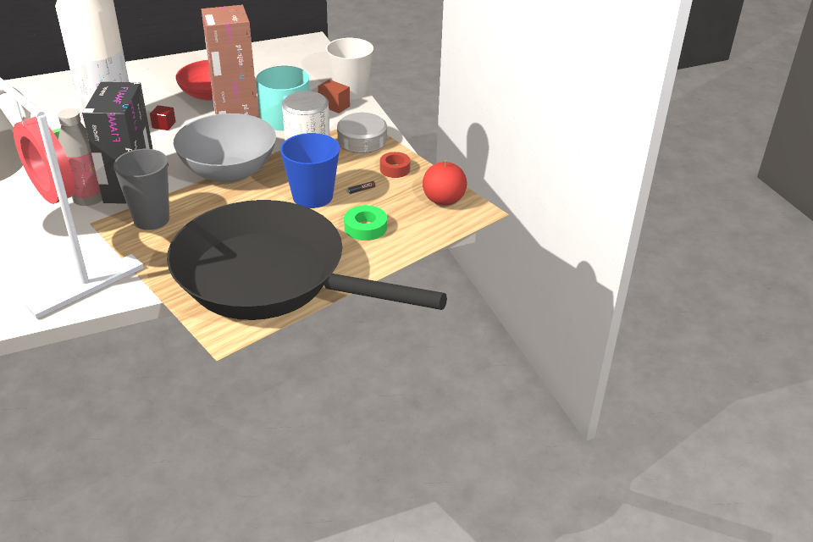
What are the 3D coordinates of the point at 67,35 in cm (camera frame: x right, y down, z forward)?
(-53.4, -37.1, 143.3)

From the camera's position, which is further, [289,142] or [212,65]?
[212,65]

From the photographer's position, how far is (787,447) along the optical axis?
72.42 inches

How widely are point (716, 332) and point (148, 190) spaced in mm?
1368

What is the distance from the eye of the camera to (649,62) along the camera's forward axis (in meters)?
1.36

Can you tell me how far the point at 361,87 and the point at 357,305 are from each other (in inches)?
25.00

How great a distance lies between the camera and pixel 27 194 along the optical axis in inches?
56.42

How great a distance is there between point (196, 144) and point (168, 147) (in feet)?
0.23

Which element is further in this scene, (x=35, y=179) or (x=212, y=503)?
(x=212, y=503)

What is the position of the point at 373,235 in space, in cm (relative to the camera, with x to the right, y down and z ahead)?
(-5.0, -5.3, 135.0)

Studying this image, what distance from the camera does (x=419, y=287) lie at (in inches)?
86.95

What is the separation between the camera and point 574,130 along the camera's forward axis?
160.6cm

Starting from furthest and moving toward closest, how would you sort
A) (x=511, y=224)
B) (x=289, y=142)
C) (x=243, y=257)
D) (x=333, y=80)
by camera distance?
(x=511, y=224) > (x=333, y=80) > (x=289, y=142) > (x=243, y=257)

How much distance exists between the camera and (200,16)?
1.80 metres

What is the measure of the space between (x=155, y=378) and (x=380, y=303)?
541mm

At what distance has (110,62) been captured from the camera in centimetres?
146.9

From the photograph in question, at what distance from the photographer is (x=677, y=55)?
1.32 m

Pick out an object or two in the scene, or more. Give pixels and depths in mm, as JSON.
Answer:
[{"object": "battery", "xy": [362, 187], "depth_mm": 1448}]
